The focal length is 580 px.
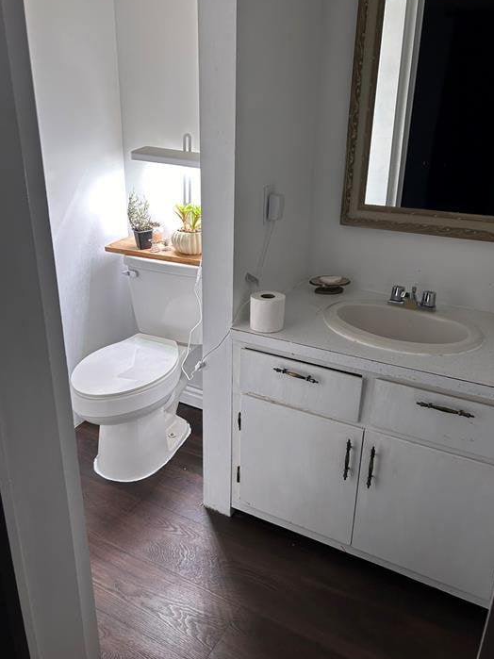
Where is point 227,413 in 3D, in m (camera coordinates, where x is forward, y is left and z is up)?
(2.02, 0.07, -0.29)

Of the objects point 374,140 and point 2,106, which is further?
point 374,140

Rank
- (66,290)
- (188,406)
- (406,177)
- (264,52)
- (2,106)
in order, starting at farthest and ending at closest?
(188,406) → (66,290) → (406,177) → (264,52) → (2,106)

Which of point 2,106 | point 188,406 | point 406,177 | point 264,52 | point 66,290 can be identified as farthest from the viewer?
point 188,406

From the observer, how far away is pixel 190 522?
2.15 m

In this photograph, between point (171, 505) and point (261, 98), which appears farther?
point (171, 505)

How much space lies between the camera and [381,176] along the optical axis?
2063 mm

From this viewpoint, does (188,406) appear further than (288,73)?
Yes

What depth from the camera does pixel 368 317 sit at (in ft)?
6.71

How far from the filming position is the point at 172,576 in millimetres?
1923

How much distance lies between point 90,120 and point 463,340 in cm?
171

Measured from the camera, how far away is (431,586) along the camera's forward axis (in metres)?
1.89

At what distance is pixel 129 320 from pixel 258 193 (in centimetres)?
130

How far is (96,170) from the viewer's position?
2483 millimetres

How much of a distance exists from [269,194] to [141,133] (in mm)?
924

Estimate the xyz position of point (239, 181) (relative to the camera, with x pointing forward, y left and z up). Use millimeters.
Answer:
(1729, 21, 445)

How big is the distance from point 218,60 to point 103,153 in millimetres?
1049

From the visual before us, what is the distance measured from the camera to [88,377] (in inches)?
88.1

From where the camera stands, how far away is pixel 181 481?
2375mm

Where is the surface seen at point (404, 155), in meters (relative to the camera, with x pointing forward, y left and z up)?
(1.99, -0.55, 0.60)

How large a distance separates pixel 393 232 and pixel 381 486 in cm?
90

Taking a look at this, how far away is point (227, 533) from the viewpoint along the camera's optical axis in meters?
2.11

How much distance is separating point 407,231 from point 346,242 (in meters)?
0.24
